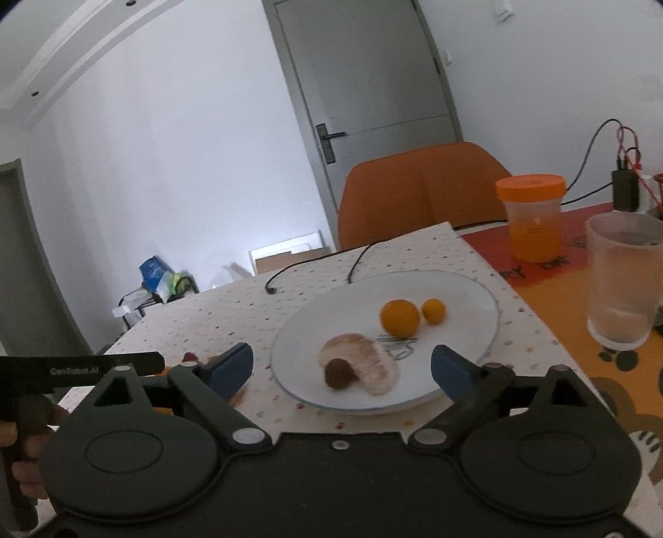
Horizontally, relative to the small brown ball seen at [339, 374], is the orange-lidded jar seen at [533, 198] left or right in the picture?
Right.
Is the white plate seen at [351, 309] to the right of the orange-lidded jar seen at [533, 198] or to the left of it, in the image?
Left.
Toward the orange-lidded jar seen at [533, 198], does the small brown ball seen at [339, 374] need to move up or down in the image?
Up.
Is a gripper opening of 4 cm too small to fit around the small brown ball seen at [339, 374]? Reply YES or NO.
NO.
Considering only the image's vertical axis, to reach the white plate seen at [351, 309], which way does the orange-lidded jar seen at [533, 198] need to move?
Down.
